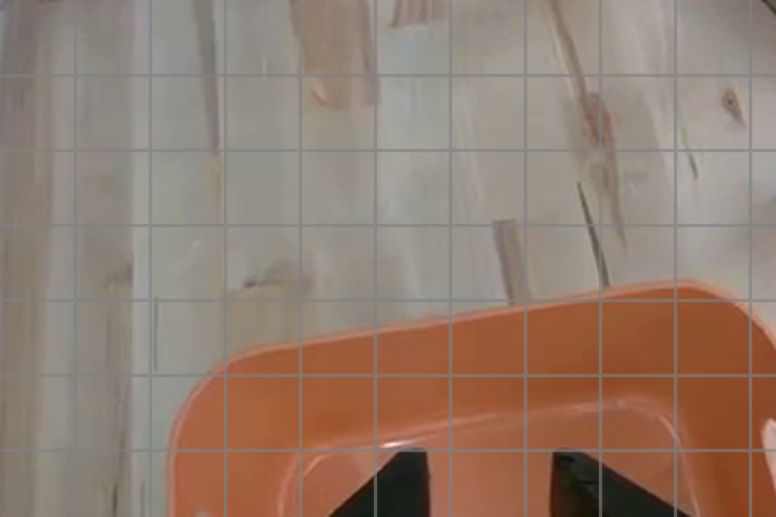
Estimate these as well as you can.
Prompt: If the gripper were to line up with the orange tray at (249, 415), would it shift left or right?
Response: left

